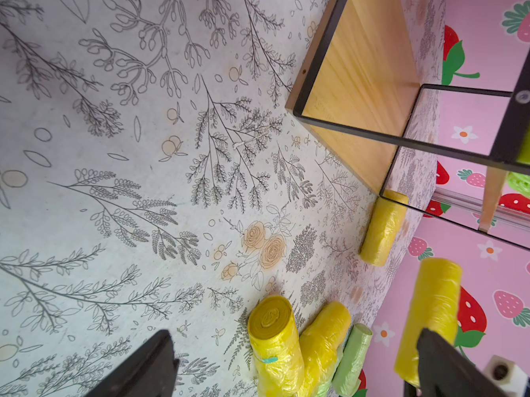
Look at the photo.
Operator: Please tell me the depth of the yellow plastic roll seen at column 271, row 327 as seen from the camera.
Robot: 10.8 inches
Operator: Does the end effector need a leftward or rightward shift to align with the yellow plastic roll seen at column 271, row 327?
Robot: Left
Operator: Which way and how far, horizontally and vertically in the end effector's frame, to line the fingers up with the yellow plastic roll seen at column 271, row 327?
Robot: 1.2 inches left, 6.1 inches down
